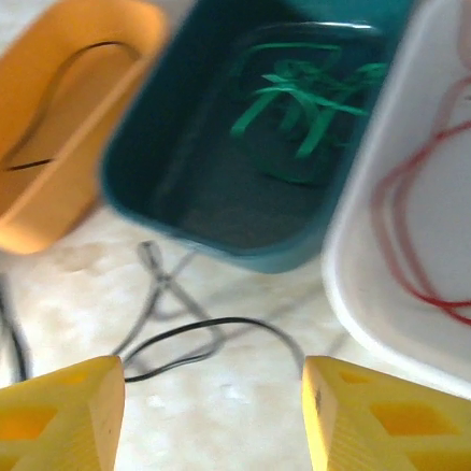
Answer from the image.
Need the left-right offset of the teal tray near 190,160 wrt the fingertips. left 0.6 inches
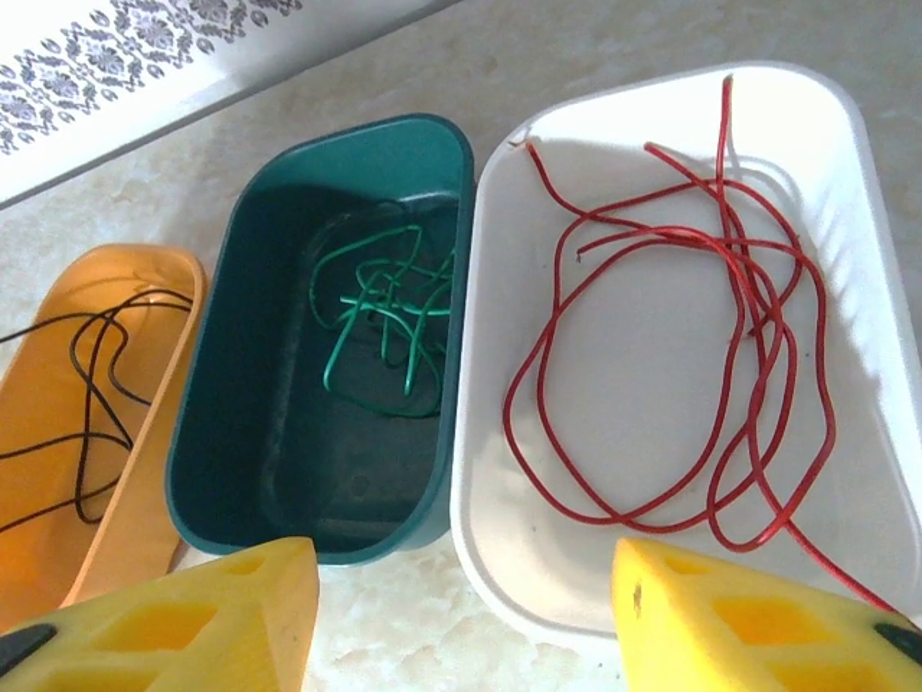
Need the left-right offset of the white tray near 490,562 wrt the fingertips. right 0.4 inches
